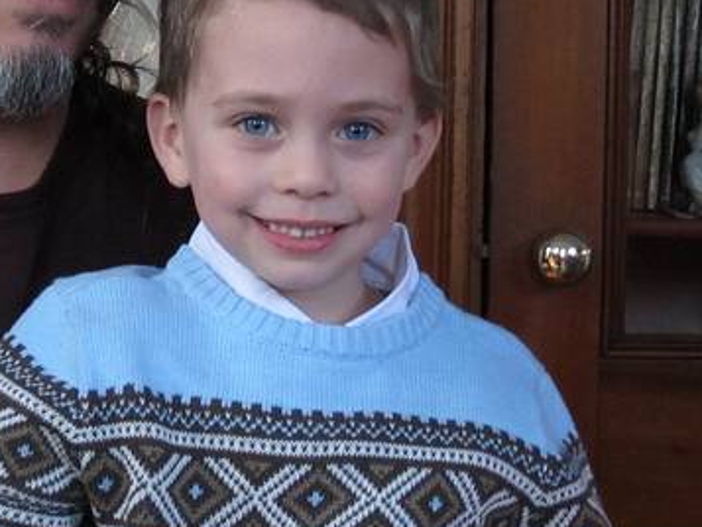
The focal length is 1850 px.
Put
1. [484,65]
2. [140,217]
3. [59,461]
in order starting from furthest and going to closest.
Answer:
[484,65] > [140,217] > [59,461]

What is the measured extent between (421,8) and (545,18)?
1.19m

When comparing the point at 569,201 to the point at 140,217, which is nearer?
the point at 140,217

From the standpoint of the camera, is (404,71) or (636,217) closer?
(404,71)

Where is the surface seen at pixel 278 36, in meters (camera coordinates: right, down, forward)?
(-0.05, -0.15, 1.22)

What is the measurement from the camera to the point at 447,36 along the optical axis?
2421 millimetres

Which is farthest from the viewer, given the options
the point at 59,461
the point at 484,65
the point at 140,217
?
the point at 484,65

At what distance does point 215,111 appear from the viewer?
48.8 inches

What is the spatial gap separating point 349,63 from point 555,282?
1.26 m

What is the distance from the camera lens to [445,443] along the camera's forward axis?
1.25m

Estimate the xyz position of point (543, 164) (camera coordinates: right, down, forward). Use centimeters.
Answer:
(25, -13, 245)

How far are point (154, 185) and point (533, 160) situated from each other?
94 centimetres

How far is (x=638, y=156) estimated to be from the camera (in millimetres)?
2474

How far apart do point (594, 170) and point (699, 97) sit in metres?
0.17

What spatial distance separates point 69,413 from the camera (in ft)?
3.93

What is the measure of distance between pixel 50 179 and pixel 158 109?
0.24 meters

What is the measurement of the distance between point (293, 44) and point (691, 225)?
1.37m

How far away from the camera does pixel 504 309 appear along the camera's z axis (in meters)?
2.46

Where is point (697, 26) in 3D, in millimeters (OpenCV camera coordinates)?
(457, -313, 2462)

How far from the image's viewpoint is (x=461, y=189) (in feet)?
8.02

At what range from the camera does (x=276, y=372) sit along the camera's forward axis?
124cm

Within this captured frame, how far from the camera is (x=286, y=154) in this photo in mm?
1225

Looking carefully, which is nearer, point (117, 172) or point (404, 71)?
point (404, 71)
